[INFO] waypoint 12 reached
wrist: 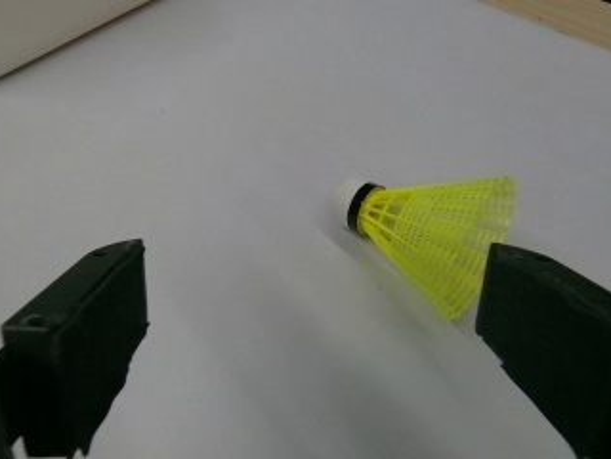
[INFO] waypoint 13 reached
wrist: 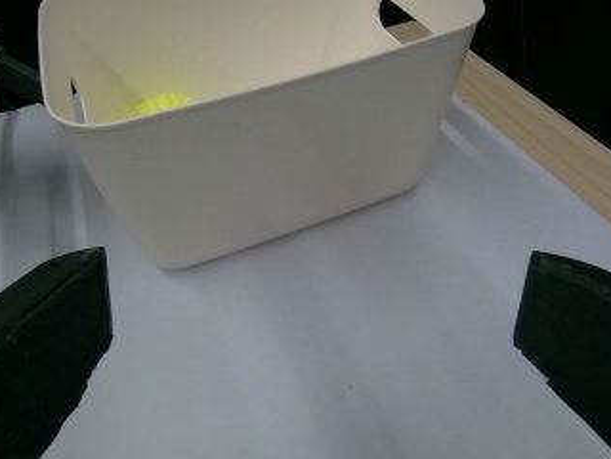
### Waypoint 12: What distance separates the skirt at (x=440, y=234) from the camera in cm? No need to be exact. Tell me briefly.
I'd estimate 17 cm.

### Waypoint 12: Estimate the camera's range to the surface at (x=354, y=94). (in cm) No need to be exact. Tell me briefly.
About 28 cm.

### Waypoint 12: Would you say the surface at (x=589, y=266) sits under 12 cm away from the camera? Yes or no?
no

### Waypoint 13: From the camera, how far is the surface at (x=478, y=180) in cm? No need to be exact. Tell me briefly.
Somewhere near 37 cm.

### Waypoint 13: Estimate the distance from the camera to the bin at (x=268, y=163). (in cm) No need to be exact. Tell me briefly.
That's 25 cm.

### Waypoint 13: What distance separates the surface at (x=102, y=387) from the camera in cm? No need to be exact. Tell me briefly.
26 cm.

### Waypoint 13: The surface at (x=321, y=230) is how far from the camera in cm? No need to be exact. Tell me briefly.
It's roughly 34 cm from the lens.

